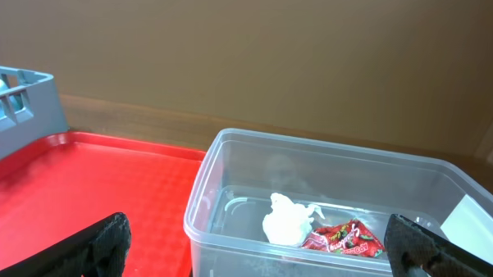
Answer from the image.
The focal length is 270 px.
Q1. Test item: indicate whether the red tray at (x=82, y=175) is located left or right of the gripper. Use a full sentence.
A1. Compared with the jaws, the red tray at (x=82, y=175) is off to the left.

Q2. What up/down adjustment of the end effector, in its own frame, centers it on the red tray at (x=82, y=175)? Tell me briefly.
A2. You'd move 14.6 centimetres down.

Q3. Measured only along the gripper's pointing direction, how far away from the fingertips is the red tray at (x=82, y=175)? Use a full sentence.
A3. Measured along the approach axis, the fingertips are short of the red tray at (x=82, y=175) by 23.9 centimetres.

